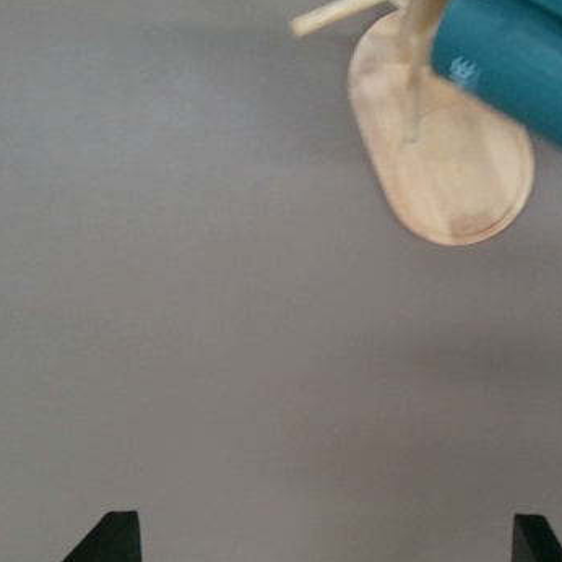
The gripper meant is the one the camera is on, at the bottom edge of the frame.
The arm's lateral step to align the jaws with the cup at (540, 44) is 10.0 cm to the right.
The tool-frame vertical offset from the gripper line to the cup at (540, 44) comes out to 18.7 cm up.
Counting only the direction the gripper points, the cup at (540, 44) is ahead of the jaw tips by 17.8 cm.
